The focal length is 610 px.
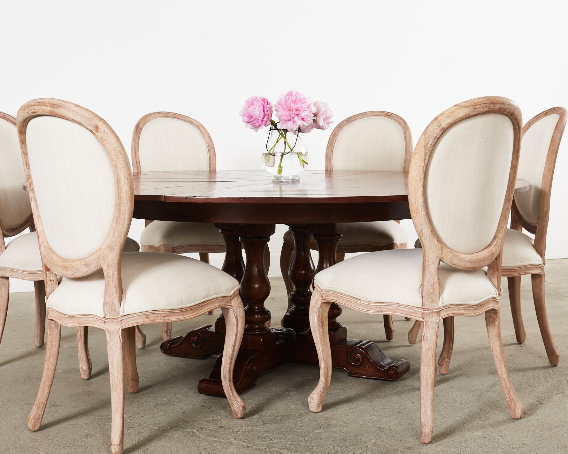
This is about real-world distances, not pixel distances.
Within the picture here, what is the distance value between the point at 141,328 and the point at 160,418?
116 cm

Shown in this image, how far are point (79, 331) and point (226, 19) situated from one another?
256 cm

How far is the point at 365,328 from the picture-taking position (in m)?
3.17

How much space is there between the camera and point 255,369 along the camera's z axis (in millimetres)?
2304

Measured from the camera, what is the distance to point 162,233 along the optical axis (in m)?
2.89

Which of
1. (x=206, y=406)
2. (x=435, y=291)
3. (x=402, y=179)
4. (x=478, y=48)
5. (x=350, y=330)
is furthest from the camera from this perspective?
(x=478, y=48)

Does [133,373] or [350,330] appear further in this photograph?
[350,330]

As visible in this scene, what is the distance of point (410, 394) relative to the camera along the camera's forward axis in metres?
2.22

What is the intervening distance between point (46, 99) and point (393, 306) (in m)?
1.14

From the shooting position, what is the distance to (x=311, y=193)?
189cm

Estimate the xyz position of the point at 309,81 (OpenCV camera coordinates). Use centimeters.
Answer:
(18, -104, 437)

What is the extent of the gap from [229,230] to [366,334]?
1.00 meters

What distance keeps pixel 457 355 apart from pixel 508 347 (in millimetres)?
275

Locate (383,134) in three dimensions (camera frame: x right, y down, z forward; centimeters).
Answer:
(54, -50, 334)

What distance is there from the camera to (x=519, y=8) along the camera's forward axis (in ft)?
15.8

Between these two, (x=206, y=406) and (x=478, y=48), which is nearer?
(x=206, y=406)

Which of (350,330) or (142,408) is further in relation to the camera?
(350,330)

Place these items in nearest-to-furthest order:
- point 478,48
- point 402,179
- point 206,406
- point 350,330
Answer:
point 206,406, point 402,179, point 350,330, point 478,48

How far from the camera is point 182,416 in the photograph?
2.02m

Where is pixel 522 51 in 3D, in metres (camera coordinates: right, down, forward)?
(1.88, -1.39, 4.88)

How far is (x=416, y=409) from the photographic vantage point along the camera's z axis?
6.84 ft

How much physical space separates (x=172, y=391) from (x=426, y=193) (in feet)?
3.87

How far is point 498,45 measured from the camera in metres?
4.81
